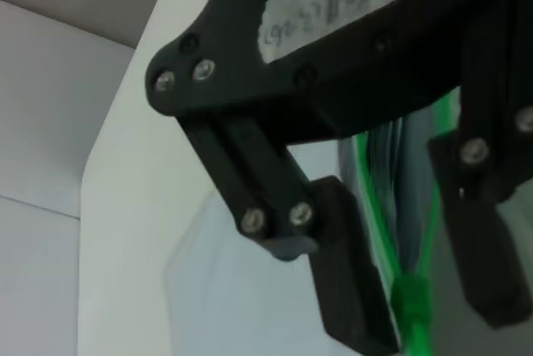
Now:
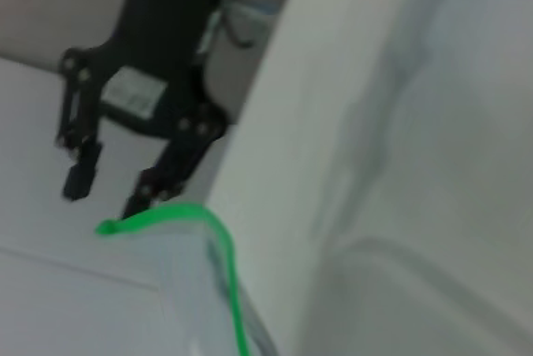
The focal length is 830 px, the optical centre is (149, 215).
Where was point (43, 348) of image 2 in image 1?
out of view
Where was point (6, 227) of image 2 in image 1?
out of view
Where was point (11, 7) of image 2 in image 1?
out of view
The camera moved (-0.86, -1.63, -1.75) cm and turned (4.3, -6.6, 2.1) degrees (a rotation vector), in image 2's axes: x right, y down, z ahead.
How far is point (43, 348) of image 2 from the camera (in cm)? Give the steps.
Match in image 1: out of view, so can't triangulate
Depth by eye ≈ 84.5 cm
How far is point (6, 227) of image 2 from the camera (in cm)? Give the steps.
Match in image 1: out of view, so can't triangulate
Depth by eye ≈ 96.0 cm
